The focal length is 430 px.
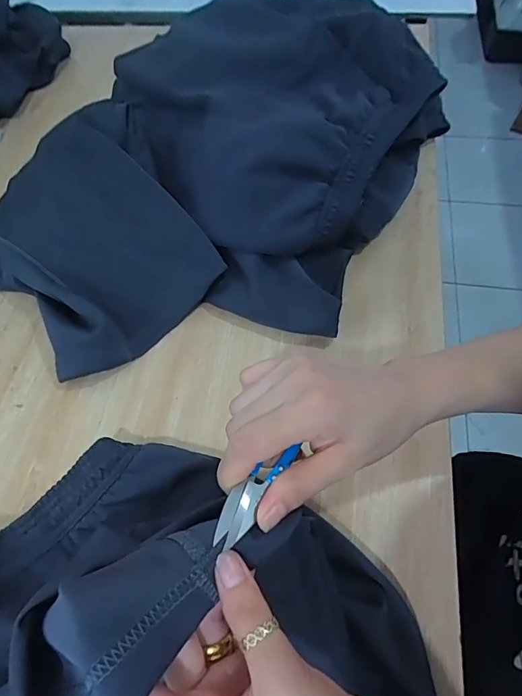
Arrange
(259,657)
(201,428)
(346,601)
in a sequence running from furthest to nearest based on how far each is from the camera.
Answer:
(201,428)
(346,601)
(259,657)

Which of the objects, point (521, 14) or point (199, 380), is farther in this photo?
point (521, 14)

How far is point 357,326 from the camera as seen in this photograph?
0.45 meters

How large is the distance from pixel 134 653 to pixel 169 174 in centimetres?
43.6

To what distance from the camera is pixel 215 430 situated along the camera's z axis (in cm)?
39.7

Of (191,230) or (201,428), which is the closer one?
(201,428)

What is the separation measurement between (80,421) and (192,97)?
376 millimetres

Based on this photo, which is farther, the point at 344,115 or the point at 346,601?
the point at 344,115

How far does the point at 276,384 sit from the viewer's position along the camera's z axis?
0.24 m

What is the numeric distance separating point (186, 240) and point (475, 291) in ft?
4.16

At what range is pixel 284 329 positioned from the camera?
0.44 meters

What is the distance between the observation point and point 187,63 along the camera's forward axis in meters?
0.51

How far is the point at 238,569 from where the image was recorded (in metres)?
0.20

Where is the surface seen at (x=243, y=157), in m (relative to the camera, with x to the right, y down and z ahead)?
(-0.019, -0.197, 0.447)

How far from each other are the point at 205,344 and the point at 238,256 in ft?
0.33

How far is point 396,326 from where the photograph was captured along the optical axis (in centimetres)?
45.5

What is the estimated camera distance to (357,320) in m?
0.46

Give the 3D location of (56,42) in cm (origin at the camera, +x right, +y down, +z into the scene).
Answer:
(-35.1, -52.2, 71.7)

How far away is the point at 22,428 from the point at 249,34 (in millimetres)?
519

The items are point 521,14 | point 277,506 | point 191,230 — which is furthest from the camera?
point 521,14

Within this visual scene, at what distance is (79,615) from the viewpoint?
16.9 centimetres

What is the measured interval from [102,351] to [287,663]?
1.030 feet

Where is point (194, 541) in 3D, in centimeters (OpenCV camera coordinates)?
(-3.1, 9.1, 19.8)
